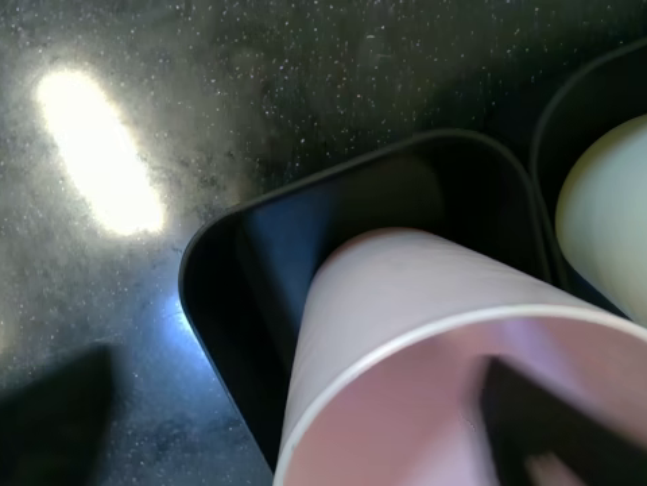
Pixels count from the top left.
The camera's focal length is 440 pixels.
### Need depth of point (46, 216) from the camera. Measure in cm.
roughly 13.6 centimeters

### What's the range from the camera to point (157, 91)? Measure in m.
roughly 0.131 meters

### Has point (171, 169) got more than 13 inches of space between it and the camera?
no

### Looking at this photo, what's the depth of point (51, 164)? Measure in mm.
roughly 132 millimeters

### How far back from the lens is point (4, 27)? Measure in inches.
roughly 4.7 inches

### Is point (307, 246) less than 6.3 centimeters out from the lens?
no

